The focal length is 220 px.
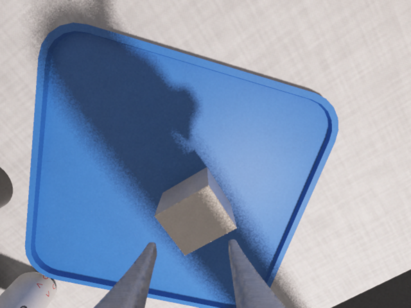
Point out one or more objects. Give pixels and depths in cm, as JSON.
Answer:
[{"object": "tray", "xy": [152, 140], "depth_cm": 24.9}, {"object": "box", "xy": [195, 211], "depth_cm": 21.6}]

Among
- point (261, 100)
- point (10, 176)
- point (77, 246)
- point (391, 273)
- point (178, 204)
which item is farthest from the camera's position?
point (391, 273)

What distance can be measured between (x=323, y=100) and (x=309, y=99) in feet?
0.04

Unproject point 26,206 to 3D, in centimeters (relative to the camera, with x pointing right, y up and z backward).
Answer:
(-21.7, -6.3, -27.1)

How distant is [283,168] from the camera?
0.856 ft

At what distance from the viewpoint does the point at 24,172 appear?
0.26 metres

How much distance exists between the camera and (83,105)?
0.778ft

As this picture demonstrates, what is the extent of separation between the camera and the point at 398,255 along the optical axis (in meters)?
0.30

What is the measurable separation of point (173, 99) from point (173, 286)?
0.25m

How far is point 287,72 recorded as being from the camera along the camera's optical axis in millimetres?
235

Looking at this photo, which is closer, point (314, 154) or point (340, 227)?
point (314, 154)

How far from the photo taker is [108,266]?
0.966 feet

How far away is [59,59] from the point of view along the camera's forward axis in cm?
22.4

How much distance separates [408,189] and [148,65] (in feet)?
1.11

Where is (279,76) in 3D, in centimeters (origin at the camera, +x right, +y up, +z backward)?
(7.7, 8.2, -23.6)

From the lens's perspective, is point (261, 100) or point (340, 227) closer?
point (261, 100)

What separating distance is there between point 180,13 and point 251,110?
0.388ft

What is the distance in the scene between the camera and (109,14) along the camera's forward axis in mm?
217
